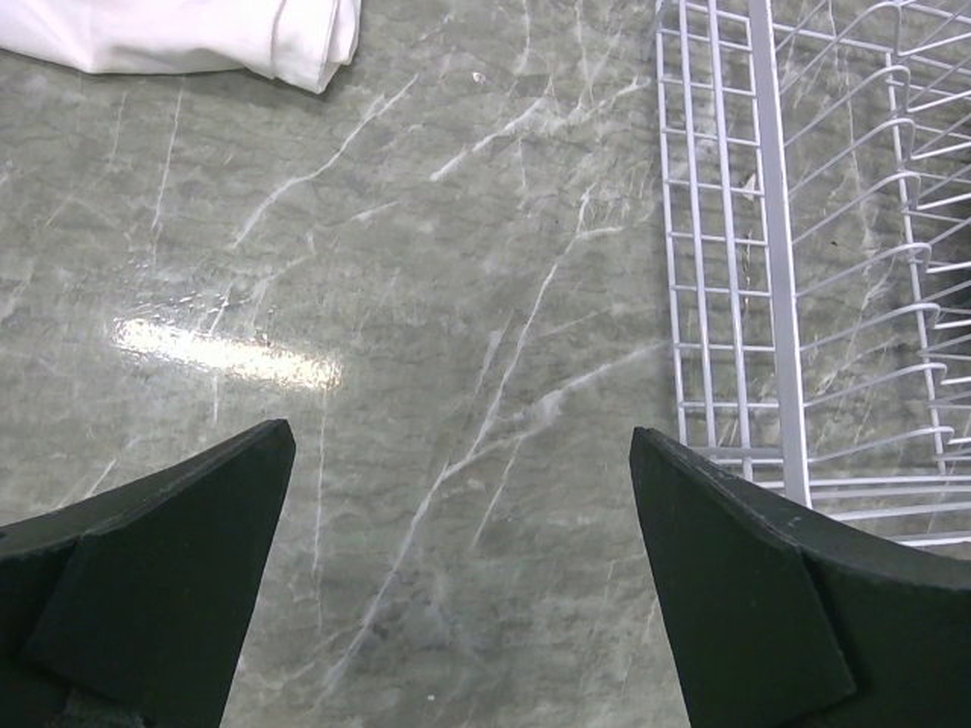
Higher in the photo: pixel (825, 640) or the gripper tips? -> The gripper tips
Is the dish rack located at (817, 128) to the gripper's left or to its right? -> Right
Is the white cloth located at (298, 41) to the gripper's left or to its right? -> Left
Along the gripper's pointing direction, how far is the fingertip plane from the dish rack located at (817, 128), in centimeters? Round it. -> 29 centimeters
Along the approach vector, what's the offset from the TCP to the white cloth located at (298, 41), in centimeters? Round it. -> 19 centimeters
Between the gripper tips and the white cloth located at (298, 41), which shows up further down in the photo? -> The gripper tips
